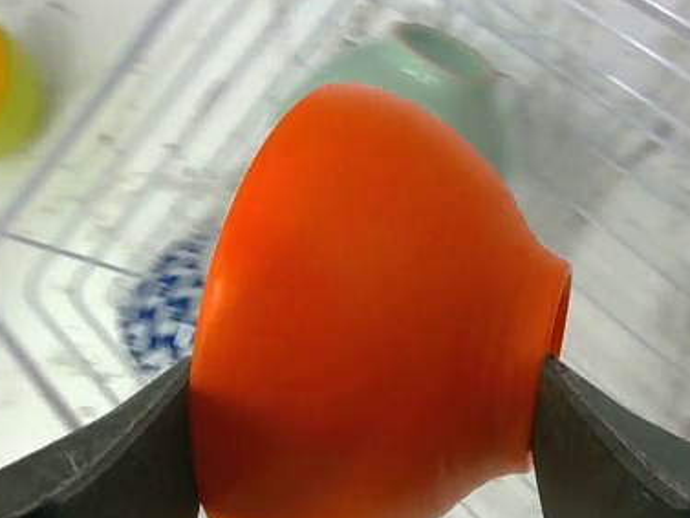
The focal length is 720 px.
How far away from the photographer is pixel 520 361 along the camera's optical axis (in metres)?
0.138

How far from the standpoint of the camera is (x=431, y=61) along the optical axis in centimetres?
30.1

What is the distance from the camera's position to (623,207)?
1.218 feet

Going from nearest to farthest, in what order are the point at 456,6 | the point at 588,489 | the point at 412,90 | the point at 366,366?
1. the point at 588,489
2. the point at 366,366
3. the point at 412,90
4. the point at 456,6

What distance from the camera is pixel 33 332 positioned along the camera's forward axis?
1.683 feet

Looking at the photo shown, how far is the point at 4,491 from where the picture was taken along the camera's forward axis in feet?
0.277

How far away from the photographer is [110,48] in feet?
1.744

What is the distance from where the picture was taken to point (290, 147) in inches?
5.39

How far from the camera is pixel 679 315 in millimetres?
351

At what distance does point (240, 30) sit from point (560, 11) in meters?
0.211

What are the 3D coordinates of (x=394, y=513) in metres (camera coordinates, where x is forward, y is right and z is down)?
(0.133, 0.009, 0.048)

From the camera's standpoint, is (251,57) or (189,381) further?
(251,57)

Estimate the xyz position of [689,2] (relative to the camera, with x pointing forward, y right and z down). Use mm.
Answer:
(377, 185, -138)

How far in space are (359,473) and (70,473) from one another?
0.054 meters

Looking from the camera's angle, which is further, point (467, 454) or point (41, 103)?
point (41, 103)

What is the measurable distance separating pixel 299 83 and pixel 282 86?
0.012 m

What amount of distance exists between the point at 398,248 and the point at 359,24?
354 mm
